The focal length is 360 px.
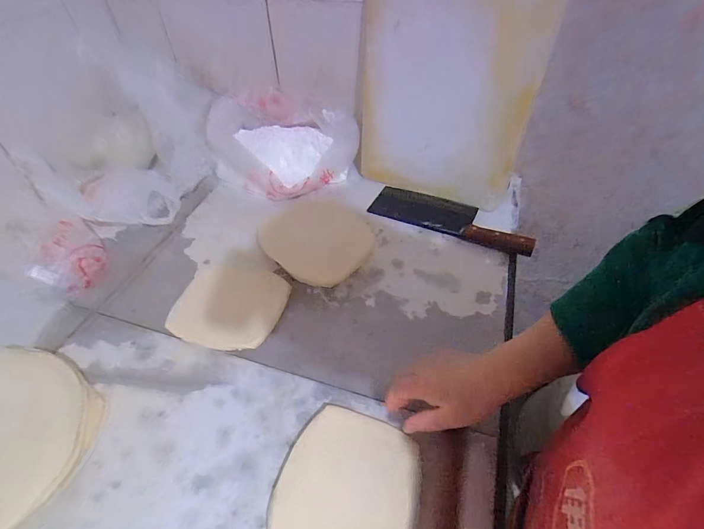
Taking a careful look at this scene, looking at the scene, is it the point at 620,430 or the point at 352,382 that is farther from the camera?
the point at 352,382

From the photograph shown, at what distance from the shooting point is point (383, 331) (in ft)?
1.74

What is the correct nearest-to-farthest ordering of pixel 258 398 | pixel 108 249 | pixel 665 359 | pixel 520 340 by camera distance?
pixel 665 359 → pixel 520 340 → pixel 258 398 → pixel 108 249

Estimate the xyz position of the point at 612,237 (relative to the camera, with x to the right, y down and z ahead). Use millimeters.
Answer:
(571, -59, 797)

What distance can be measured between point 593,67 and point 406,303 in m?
0.47

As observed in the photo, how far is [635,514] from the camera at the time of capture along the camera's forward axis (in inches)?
7.18

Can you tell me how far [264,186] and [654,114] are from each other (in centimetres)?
69.0

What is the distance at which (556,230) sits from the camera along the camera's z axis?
82.0 centimetres

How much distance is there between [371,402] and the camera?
45.5 centimetres

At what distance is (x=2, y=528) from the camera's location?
36.9cm

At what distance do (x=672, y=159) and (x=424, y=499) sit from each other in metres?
0.71

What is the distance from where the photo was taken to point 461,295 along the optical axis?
0.57 meters

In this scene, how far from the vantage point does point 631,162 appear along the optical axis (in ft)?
2.22

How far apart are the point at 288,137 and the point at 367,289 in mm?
416

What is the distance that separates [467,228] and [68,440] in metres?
0.64

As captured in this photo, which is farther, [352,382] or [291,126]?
[291,126]

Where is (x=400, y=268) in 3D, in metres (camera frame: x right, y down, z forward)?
(0.081, 0.007, 0.599)

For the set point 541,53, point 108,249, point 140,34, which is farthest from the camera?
point 140,34

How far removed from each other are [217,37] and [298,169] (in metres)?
0.36

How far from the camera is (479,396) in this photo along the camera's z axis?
14.09 inches

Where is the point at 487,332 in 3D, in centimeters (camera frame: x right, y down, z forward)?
(19.1, 9.7, 51.3)

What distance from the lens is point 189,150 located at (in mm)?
770

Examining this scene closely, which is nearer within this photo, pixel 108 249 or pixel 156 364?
pixel 156 364
